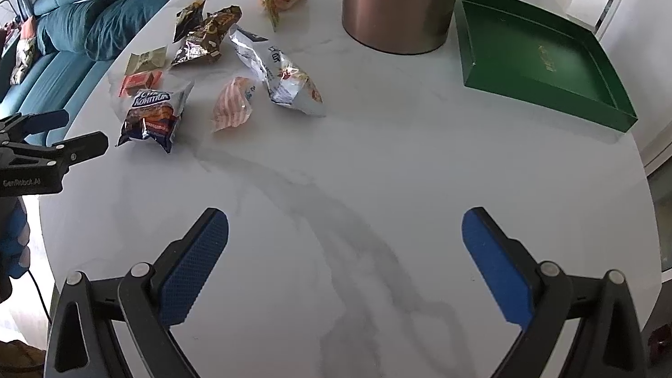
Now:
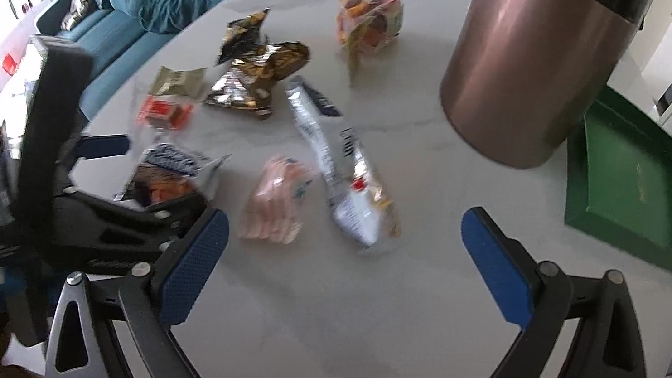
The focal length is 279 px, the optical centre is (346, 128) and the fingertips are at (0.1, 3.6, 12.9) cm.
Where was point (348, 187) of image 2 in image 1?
[279, 79]
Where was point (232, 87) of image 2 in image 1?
[189, 47]
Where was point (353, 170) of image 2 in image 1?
[281, 69]
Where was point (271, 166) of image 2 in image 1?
[225, 86]
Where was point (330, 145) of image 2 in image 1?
[263, 58]
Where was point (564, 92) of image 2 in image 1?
out of view
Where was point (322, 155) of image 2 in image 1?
[259, 68]
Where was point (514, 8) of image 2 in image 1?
out of view
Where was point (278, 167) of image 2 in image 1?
[230, 81]
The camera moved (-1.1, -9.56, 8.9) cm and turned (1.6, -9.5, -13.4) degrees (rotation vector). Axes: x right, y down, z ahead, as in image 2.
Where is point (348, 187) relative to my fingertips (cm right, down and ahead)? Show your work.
In image 1: (279, 79)
Lens distortion: small
With the camera's turn undone = (279, 79) rotated by (-1.6, 9.5, 13.4) degrees = (338, 79)
Parallax in y = 79 − 187 = -108 px
Pixels from centre = 79 − 128 = -49 px
Depth = (focal length × move down − pixels from centre × move ahead) / parallax = (279 × (-9.56) − (-49) × 8.9) / (-108) = (-2667.24 − (-436.1)) / (-108) = -2231.14 / (-108) = 20.7 cm
Right of the camera = (x − centre x) × depth / focal length = (348 − 346) × 20.7 / 279 = 0.1 cm
Down from the camera = (y − centre y) × depth / focal length = (187 − 128) × 20.7 / 279 = 4.4 cm
From the fingertips = (right, down, depth) − fingertips = (0.1, 4.4, 20.7) − (0.1, 3.6, 12.9) = (0.0, 0.8, 7.8) cm
Is that point where the fingertips would close? no
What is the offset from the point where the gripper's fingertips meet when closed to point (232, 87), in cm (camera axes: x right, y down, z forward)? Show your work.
In image 1: (189, 47)
Lens distortion: too large to triangulate
Depth ≈ 26.1 cm
Right of the camera ≈ -11.5 cm
Down from the camera ≈ -4.2 cm
From the fingertips = (right, down, depth) − fingertips = (-11.5, -4.2, 26.1) − (0.1, 3.6, 12.9) = (-11.6, -7.8, 13.2) cm
Is that point where the fingertips would close? no
